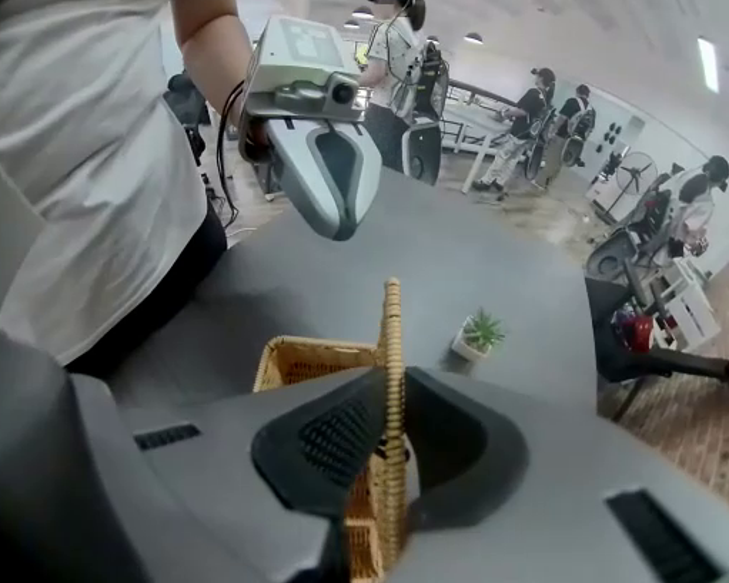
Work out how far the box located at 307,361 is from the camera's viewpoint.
10.3 inches
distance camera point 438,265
17.2 inches
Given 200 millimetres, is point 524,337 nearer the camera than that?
No
